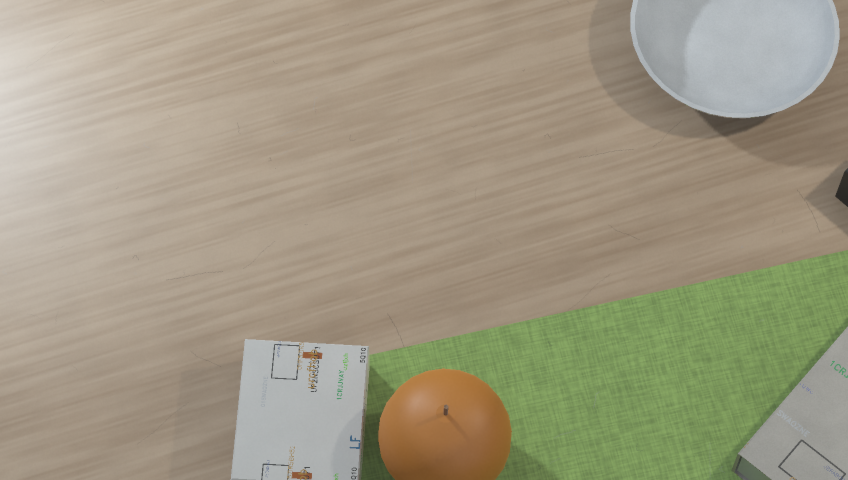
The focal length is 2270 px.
- What's the spatial distance between the bowl at (736, 51) and pixel (565, 135)? (Unit: m)
- about 0.12 metres
- I want to know how far pixel (379, 364) is from pixel (244, 265). (Unit: m)
- about 0.10 metres
- Looking at this photo, what's the depth of the bowl at (736, 51)? (Unit: m)
- about 1.43 metres
- Compute the depth of pixel (565, 135) in camera coordinates. (Unit: m)
- about 1.41 metres
- How far does the camera sit from pixel (637, 69)? (Unit: m)
- about 1.43 metres
